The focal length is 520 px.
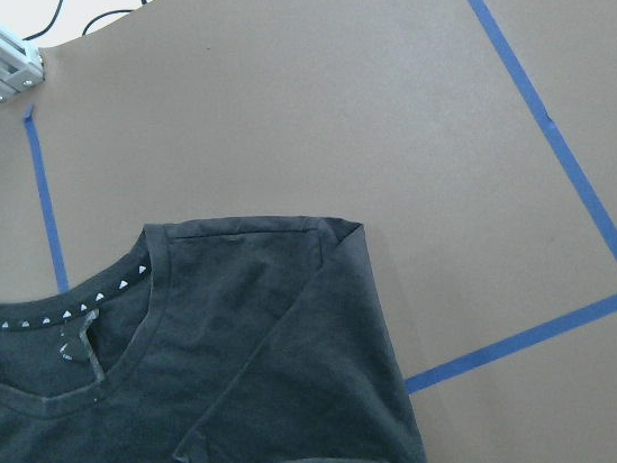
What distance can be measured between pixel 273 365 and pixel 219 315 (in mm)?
59

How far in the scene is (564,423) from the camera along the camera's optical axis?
1.041 ft

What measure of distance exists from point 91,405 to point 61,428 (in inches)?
1.19

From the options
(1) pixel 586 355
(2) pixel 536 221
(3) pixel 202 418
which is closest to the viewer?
(1) pixel 586 355

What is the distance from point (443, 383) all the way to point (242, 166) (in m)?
0.226

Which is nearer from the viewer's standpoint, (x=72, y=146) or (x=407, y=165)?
(x=407, y=165)

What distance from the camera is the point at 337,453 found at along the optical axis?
0.350 m

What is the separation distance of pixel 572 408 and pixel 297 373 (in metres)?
0.179

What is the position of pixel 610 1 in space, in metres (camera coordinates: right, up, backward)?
(0.224, 0.170, -0.374)

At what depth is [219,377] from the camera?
1.268 ft

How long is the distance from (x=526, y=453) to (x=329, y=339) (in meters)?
0.143

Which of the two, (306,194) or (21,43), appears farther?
(21,43)

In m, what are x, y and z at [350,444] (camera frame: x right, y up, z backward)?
(0.028, -0.142, -0.347)

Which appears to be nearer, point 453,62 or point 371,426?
point 371,426

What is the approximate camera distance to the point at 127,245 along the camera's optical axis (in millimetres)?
438

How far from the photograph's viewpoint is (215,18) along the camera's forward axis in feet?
1.545

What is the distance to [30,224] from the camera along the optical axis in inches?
18.52

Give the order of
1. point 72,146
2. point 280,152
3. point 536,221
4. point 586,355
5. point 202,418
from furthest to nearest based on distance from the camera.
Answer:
point 72,146, point 280,152, point 202,418, point 536,221, point 586,355

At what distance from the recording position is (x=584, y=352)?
32.4 centimetres

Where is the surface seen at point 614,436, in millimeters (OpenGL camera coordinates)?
(185, -124, -308)

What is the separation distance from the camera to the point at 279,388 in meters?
0.370

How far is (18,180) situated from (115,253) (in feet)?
0.436

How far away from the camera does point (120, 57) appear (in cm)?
48.9
